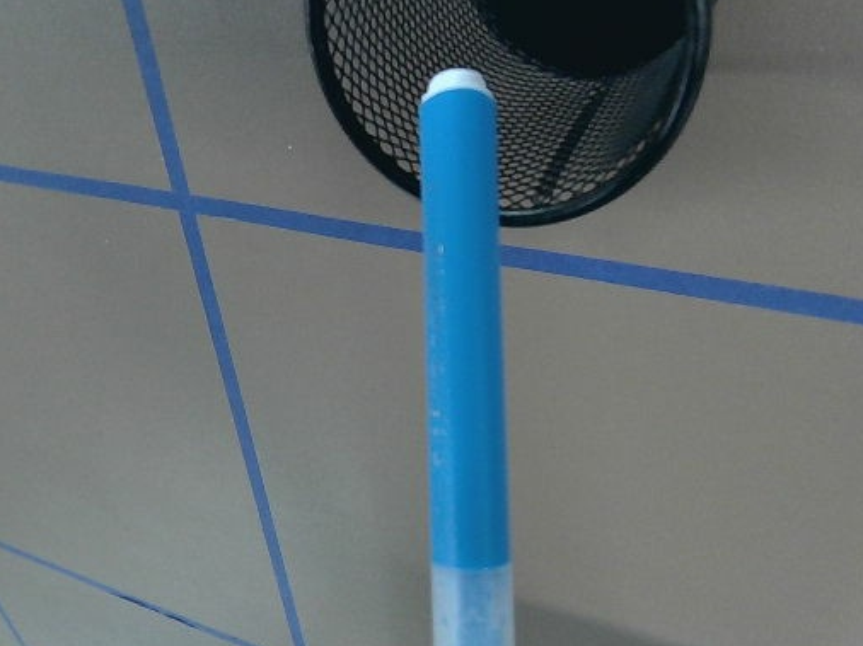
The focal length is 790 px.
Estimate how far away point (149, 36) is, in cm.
33.2
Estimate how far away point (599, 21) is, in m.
0.26
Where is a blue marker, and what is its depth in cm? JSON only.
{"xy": [468, 464], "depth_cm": 13.9}
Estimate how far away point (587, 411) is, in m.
0.35
